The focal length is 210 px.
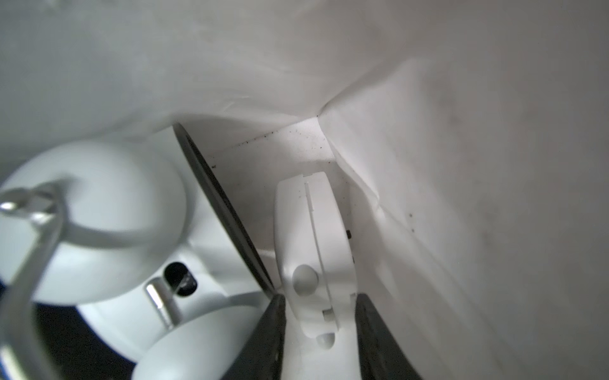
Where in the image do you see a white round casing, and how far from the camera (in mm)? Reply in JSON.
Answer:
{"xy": [310, 243], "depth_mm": 118}

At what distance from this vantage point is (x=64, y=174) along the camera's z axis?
65mm

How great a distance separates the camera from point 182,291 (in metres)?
0.095

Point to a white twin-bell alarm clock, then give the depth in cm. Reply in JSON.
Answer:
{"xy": [98, 213], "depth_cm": 6.7}

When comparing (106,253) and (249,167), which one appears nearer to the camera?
(106,253)

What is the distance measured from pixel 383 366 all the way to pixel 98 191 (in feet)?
0.332

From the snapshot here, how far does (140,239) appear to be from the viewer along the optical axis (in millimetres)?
74

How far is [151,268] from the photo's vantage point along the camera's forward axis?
0.268 ft

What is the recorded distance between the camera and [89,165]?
0.069 m

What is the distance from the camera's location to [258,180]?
9.45 inches

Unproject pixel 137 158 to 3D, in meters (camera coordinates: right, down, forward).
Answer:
(-0.066, -0.009, 0.080)

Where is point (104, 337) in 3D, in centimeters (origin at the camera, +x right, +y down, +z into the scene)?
(-8.5, 5.7, 8.6)

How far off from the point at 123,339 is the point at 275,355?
2.45 inches

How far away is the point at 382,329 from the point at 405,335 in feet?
0.517

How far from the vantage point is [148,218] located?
7.7 cm

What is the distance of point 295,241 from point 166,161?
7.2cm

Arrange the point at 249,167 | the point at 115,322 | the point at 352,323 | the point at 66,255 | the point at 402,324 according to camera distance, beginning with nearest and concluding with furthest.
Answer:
the point at 66,255 → the point at 115,322 → the point at 352,323 → the point at 402,324 → the point at 249,167

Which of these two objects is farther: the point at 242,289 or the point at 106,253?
the point at 242,289

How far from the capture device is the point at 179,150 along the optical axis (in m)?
0.100
